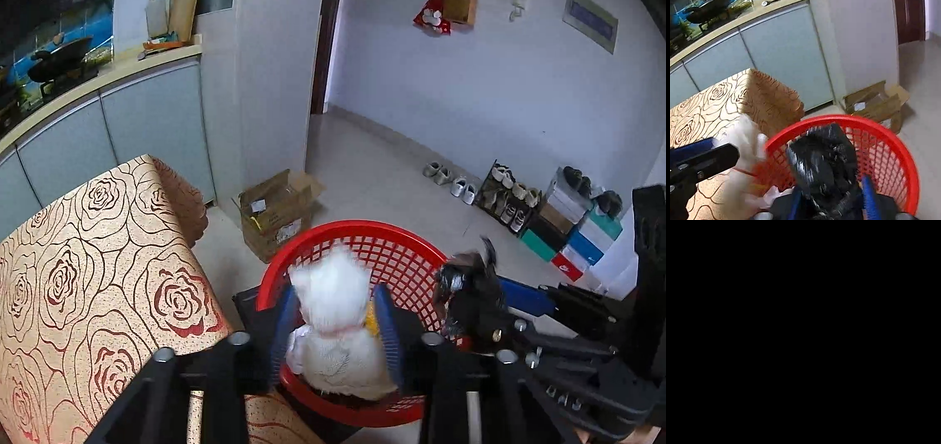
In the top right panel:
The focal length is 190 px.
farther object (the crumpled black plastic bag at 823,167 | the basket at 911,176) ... The basket
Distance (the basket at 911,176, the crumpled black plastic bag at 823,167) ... 11.5 centimetres
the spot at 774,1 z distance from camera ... 94.6 centimetres
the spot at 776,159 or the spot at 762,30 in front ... The spot at 776,159
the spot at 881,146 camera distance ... 23.1 centimetres
